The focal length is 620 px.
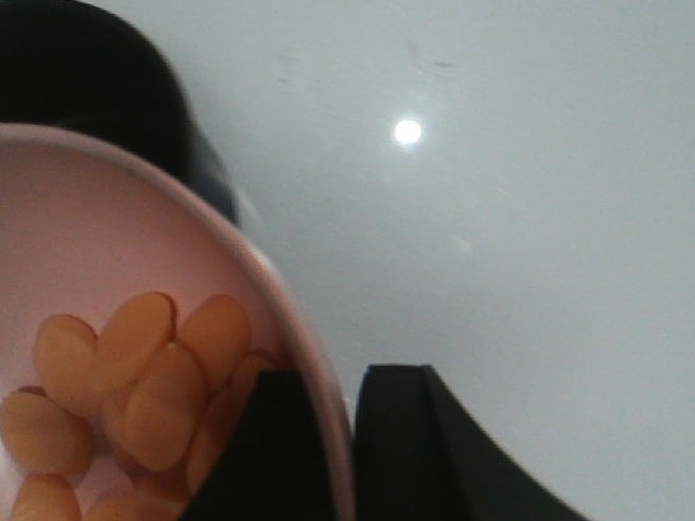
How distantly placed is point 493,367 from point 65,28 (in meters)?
0.26

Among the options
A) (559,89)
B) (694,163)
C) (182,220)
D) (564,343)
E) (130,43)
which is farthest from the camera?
(559,89)

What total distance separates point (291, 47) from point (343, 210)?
0.11m

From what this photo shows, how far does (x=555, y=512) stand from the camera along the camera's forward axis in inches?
2.92

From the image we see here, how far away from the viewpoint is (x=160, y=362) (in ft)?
0.51

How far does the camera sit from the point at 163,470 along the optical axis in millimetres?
156

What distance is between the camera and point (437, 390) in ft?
0.34

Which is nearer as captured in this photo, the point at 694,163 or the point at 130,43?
the point at 130,43

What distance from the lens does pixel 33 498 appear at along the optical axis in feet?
0.51

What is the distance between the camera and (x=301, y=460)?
94 millimetres

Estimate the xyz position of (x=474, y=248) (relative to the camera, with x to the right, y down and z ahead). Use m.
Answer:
(0.064, -0.006, 0.316)

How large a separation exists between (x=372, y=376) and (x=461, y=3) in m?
0.31

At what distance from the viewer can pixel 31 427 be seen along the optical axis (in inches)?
6.21

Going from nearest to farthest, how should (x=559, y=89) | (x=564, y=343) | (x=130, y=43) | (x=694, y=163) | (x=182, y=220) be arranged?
(x=182, y=220) → (x=130, y=43) → (x=564, y=343) → (x=694, y=163) → (x=559, y=89)

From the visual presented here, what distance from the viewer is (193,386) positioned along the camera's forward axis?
155mm

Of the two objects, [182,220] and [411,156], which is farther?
[411,156]

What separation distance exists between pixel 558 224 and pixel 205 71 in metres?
0.22

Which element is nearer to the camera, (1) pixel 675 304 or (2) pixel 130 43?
(2) pixel 130 43

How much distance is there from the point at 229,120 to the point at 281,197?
0.06 meters

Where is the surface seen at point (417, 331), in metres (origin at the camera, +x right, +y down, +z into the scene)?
(0.034, 0.034, 0.305)

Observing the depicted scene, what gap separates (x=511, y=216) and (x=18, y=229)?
239mm

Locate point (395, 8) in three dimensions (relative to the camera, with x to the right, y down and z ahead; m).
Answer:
(0.028, -0.149, 0.369)

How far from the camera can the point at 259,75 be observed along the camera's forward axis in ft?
1.19
